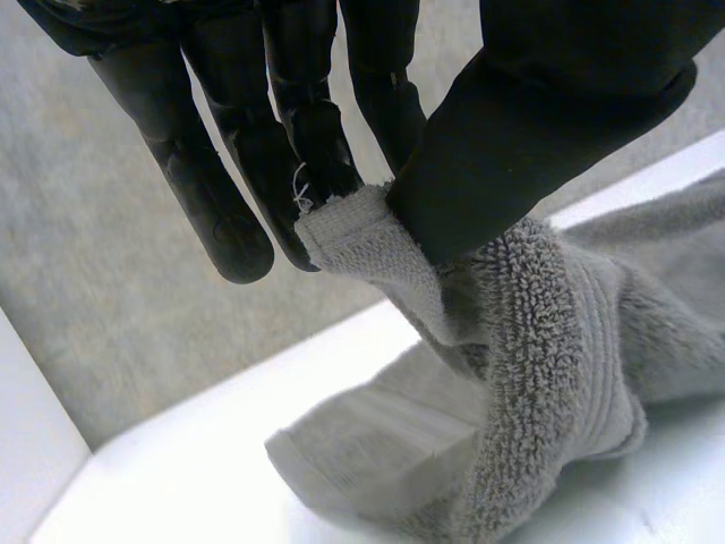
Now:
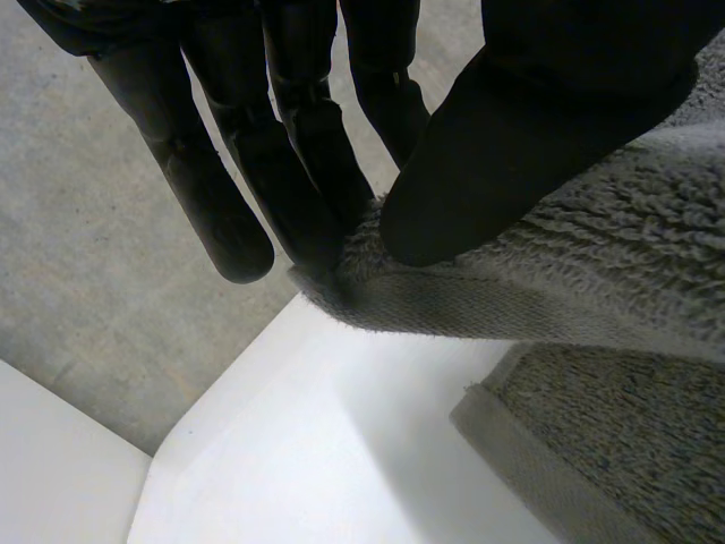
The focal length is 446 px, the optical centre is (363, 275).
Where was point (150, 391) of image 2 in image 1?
[115, 396]
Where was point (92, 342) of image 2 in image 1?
[88, 339]
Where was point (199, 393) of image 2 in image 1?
[155, 412]
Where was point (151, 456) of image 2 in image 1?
[92, 451]
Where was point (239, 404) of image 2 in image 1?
[183, 434]
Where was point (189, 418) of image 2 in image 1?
[138, 431]
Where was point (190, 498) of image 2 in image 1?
[114, 497]
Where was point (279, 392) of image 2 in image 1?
[217, 436]
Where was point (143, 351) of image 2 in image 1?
[124, 361]
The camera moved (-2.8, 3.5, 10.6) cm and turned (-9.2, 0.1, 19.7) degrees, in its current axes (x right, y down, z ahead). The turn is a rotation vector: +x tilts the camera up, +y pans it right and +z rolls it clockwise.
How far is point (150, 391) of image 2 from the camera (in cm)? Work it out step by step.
Same point in image 1: (115, 396)
Lens distortion: small
Corrected for the turn = (115, 396) rotated by (9.2, -0.1, -19.7) degrees = (166, 396)
Parallax in x = 166 − 150 = 16 px
Pixels from centre = 166 − 363 = -197 px
Depth = (focal length × move right − pixels from centre × move ahead) / parallax = (446 × (-2.8) − (-197) × 10.6) / 16 = (-1248.8 − (-2088.2)) / 16 = 839.4 / 16 = 52.5 cm
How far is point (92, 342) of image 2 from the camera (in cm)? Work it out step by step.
Same point in image 1: (88, 339)
Lens distortion: small
Corrected for the turn = (88, 339) rotated by (9.2, -0.1, -19.7) degrees = (119, 355)
Parallax in x = 119 − 92 = 27 px
Pixels from centre = 119 − 363 = -244 px
Depth = (focal length × move right − pixels from centre × move ahead) / parallax = (446 × (-2.8) − (-244) × 10.6) / 27 = (-1248.8 − (-2586.4)) / 27 = 1337.6 / 27 = 49.5 cm
